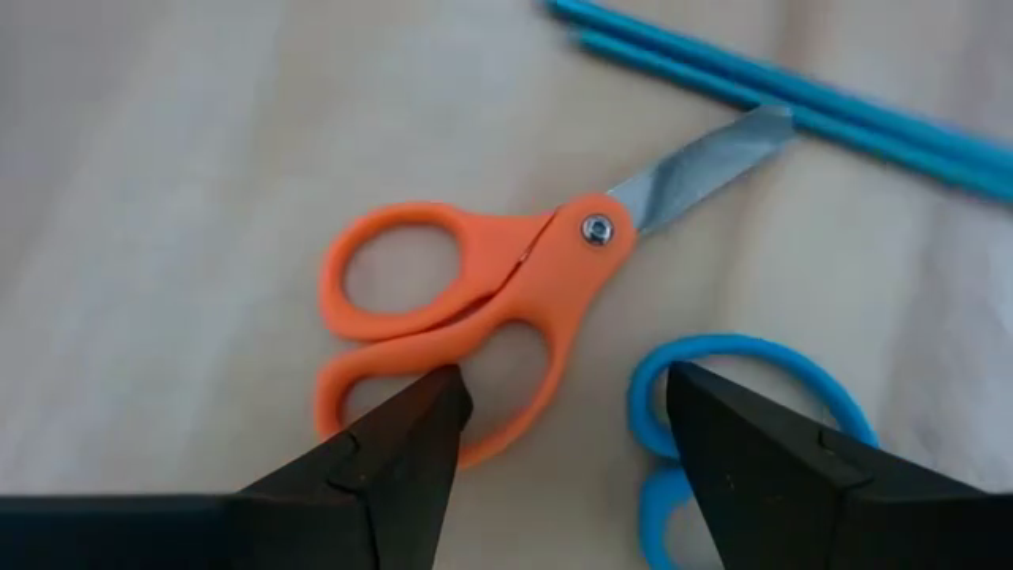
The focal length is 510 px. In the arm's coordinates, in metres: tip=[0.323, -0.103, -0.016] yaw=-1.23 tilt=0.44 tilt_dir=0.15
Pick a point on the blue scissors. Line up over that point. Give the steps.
Blue scissors: pixel (667, 493)
Where the gripper would land: (557, 379)
Error right in the picture: about 0.019 m
Error up in the picture: about -0.021 m
Picture right, in the arm's axes = (cos(yaw), sin(yaw)) = (cos(-1.23), sin(-1.23)) = (0.334, -0.942)
Picture up, in the arm's axes = (-sin(yaw), cos(yaw)) = (0.942, 0.334)
Move = error right * picture right + error up * picture up = 0.019 * (0.334, -0.942) + (-0.021) * (0.942, 0.334) = (-0.013, -0.025) m
Target = tip + move = (0.323, -0.103) + (-0.013, -0.025) = (0.310, -0.128) m
Length of the move = sqrt((-0.013)^2 + (-0.025)^2) = 0.028 m
Lined up before moving (within 0.02 m)? 0.028 >= 0.02, so no
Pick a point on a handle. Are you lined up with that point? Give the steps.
Handle: pixel (494, 238)
Where the gripper would land: (557, 379)
Error right in the picture: about -0.014 m
Error up in the picture: about 0.028 m
Picture right, in the arm's axes = (cos(yaw), sin(yaw)) = (cos(-1.23), sin(-1.23)) = (0.334, -0.942)
Picture up, in the arm's axes = (-sin(yaw), cos(yaw)) = (0.942, 0.334)
Move = error right * picture right + error up * picture up = -0.014 * (0.334, -0.942) + 0.028 * (0.942, 0.334) = (0.022, 0.023) m
Target = tip + move = (0.323, -0.103) + (0.022, 0.023) = (0.345, -0.080) m
Length of the move = sqrt(0.022^2 + 0.023^2) = 0.032 m
Lined up (within 0.02 m)? 0.032 >= 0.02, so no
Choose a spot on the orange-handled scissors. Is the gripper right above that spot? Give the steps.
Orange-handled scissors: pixel (540, 260)
Where the gripper would land: (557, 379)
Error right in the picture: about -0.005 m
Error up in the picture: about 0.024 m
Picture right, in the arm's axes = (cos(yaw), sin(yaw)) = (cos(-1.23), sin(-1.23)) = (0.334, -0.942)
Picture up, in the arm's axes = (-sin(yaw), cos(yaw)) = (0.942, 0.334)
Move = error right * picture right + error up * picture up = -0.005 * (0.334, -0.942) + 0.024 * (0.942, 0.334) = (0.021, 0.013) m
Target = tip + move = (0.323, -0.103) + (0.021, 0.013) = (0.344, -0.090) m
Length of the move = sqrt(0.021^2 + 0.013^2) = 0.025 m
Lined up (within 0.02 m)? 0.025 >= 0.02, so no
